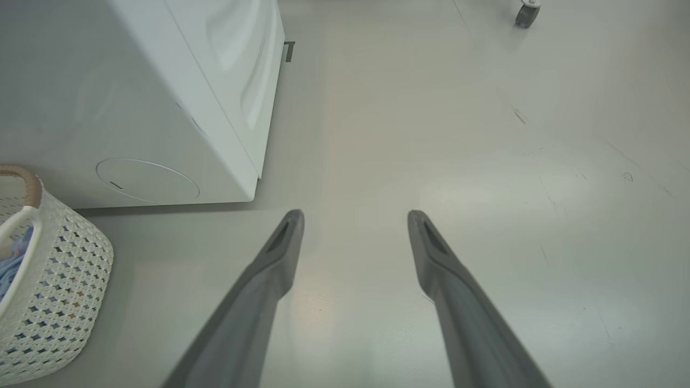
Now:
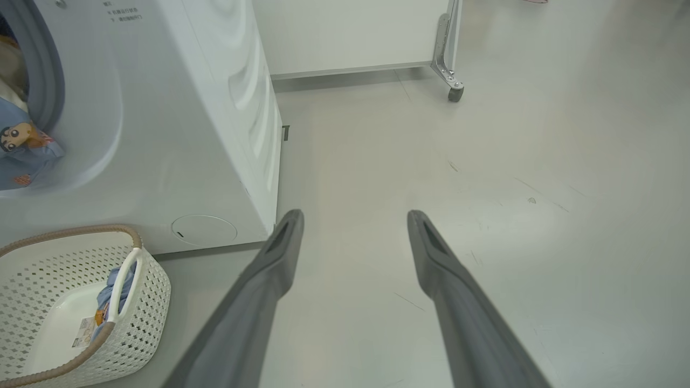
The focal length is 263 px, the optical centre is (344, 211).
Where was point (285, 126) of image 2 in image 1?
[289, 42]
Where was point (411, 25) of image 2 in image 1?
out of view
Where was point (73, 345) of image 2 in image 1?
out of view
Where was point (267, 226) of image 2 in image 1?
[243, 184]
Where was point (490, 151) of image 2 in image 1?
[571, 100]
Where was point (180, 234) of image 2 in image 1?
[115, 184]
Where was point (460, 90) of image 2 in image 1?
[535, 10]
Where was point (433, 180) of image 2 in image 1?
[488, 135]
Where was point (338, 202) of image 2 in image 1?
[351, 154]
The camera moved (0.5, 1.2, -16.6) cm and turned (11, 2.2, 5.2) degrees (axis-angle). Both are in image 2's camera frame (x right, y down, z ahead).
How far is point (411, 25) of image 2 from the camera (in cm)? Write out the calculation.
Match in image 1: out of view, so can't triangulate
Estimated depth ≈ 83.2 cm
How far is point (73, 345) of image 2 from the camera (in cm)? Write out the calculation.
Match in image 1: out of view, so can't triangulate
Estimated depth ≈ 42.7 cm
